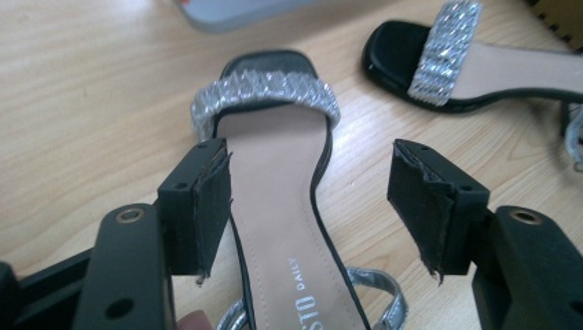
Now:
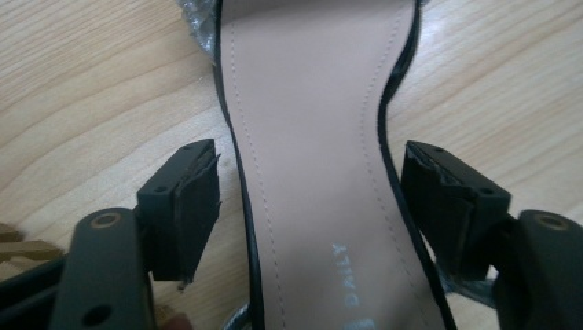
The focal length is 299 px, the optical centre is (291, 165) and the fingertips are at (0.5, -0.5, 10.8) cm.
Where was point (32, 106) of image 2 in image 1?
[79, 193]
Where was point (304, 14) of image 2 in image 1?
[265, 135]
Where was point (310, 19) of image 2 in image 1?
[268, 138]
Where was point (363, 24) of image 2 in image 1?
[299, 139]
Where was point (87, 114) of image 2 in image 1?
[120, 198]
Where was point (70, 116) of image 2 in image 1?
[108, 199]
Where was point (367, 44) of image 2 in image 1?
[302, 151]
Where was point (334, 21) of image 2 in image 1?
[282, 138]
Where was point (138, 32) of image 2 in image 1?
[158, 144]
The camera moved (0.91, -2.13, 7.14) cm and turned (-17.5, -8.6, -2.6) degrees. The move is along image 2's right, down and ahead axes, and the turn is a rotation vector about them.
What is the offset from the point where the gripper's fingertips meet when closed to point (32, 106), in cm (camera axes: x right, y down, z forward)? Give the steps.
Same point in image 1: (79, 193)
Lens distortion: small
Corrected for the turn = (79, 193) rotated by (17.5, 8.6, 2.6) degrees = (138, 94)
Disparity in x = 138 − 32 = 106 px
Pixels from centre = 138 − 291 = -153 px
Depth = (focal length × move right − pixels from centre × move ahead) / disparity = (299 × 0.91 − (-153) × 7.14) / 106 = (272.09 − (-1092.42)) / 106 = 1364.51 / 106 = 12.9 cm
Right of the camera = (x − centre x) × depth / focal length = (32 − 291) × 12.9 / 299 = -11.2 cm
Down from the camera = (y − centre y) × depth / focal length = (106 − 165) × 12.9 / 299 = -2.5 cm
Offset = (right, down, depth) − fingertips = (-11.2, -2.5, 12.9) − (0.5, -0.5, 10.8) = (-11.7, -2.0, 2.1) cm
Between the fingers? no
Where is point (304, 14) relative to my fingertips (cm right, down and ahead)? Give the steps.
Same point in image 1: (265, 135)
Lens distortion: small, but there's too little parallax to triangulate reliably
Estimated depth ≈ 11.6 cm
Right of the camera = (x − centre x) × depth / focal length = (304 − 291) × 11.6 / 299 = 0.5 cm
Down from the camera = (y − centre y) × depth / focal length = (14 − 165) × 11.6 / 299 = -5.9 cm
Offset = (right, down, depth) − fingertips = (0.5, -5.9, 11.6) − (0.5, -0.5, 10.8) = (0.0, -5.4, 0.8) cm
Between the fingers? no
